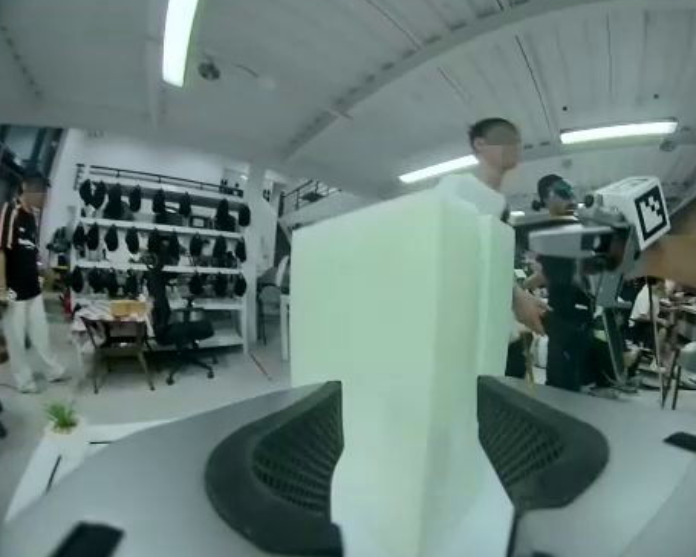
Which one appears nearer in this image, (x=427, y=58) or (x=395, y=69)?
(x=427, y=58)

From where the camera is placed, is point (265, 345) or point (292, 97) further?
point (265, 345)

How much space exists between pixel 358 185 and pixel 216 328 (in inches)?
134.88

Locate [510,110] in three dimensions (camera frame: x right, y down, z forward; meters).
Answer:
(1.657, -1.854, 1.731)

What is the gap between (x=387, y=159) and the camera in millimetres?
3446

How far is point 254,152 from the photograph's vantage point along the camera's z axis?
327.0cm

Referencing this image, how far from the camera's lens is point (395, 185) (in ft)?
14.448

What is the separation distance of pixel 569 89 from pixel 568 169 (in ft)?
6.296

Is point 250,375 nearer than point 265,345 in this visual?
Yes

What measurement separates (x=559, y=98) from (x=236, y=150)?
4.158 meters

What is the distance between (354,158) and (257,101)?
1.731 meters

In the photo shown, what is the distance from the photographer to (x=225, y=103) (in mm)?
2284

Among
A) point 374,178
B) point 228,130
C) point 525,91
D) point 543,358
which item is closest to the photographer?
point 525,91

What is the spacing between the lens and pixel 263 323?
11.162 ft

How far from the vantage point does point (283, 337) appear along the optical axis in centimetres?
269.9

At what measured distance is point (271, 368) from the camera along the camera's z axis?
2477mm

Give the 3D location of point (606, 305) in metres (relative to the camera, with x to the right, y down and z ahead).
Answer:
(0.315, 0.039, 0.174)

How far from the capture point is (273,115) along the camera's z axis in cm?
254.4

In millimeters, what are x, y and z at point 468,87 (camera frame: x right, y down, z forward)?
(1071, -1879, 1620)

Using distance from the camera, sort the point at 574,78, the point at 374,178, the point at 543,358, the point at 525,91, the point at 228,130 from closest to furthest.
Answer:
the point at 574,78 < the point at 525,91 < the point at 543,358 < the point at 228,130 < the point at 374,178

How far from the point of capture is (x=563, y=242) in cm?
16.6

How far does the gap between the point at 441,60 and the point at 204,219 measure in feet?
9.579

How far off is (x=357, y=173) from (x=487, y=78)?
287.6 cm
